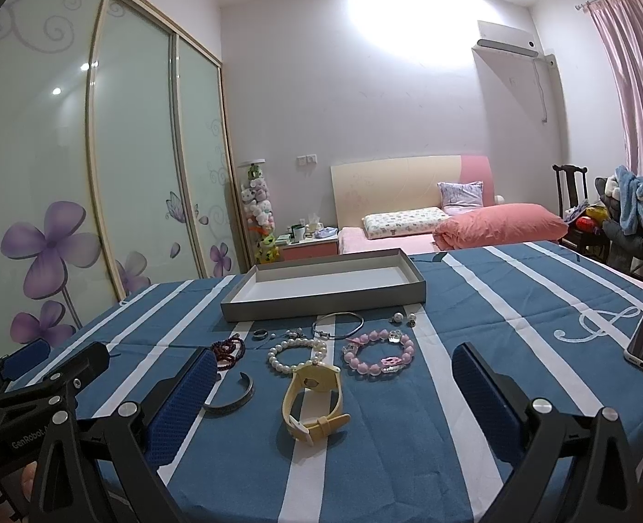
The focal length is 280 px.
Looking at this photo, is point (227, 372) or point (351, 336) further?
point (351, 336)

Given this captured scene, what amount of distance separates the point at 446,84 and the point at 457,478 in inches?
112.90

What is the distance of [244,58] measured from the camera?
2.15 m

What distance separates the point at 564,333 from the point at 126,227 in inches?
59.82

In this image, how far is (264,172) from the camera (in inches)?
96.29

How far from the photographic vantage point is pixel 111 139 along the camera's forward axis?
963 mm

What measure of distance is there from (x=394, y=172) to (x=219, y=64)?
6.439 feet

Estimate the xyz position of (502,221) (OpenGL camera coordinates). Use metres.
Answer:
(0.910, 0.210, -1.217)

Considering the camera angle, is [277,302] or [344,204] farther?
[344,204]

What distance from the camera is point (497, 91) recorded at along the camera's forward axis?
2.04 meters

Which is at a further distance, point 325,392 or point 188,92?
point 188,92

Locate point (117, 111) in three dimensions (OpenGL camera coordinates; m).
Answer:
(-1.012, 0.735, -0.975)

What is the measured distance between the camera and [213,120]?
6.863ft

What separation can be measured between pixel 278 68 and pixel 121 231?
204.2cm

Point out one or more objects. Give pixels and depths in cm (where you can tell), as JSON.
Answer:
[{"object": "thin bangle", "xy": [338, 325]}, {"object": "empty grey tray", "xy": [321, 307], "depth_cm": 42.5}, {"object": "silver cuff", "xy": [230, 392], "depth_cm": 28.0}, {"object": "cream watch", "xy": [313, 401], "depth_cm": 25.6}, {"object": "small ring", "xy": [260, 334]}, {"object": "pearl bracelet", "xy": [297, 355]}]

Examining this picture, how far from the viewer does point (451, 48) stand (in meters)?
1.97

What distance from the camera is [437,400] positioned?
22.3 centimetres

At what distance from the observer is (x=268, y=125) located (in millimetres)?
2328
